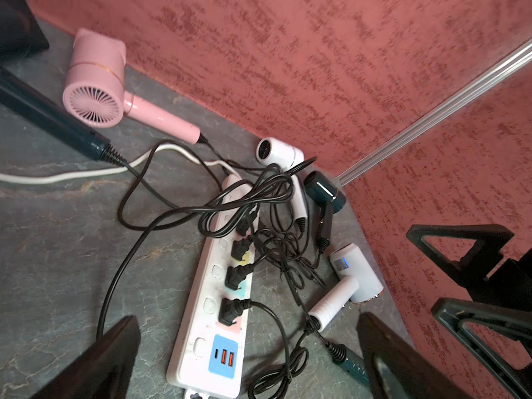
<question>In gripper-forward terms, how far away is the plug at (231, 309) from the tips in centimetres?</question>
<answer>Approximately 11.7 centimetres</answer>
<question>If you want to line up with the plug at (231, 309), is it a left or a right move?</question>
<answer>Left</answer>
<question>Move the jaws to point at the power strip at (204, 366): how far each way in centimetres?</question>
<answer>Left: 4.5 centimetres / down: 16.4 centimetres</answer>
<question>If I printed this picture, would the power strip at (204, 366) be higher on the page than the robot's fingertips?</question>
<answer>No</answer>
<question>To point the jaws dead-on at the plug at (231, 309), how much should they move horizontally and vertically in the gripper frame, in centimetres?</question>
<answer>Left: 1.9 centimetres / down: 13.9 centimetres</answer>
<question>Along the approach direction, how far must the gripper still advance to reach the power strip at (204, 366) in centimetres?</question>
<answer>Approximately 7.2 centimetres</answer>
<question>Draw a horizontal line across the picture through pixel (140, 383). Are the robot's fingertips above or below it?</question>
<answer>Above</answer>
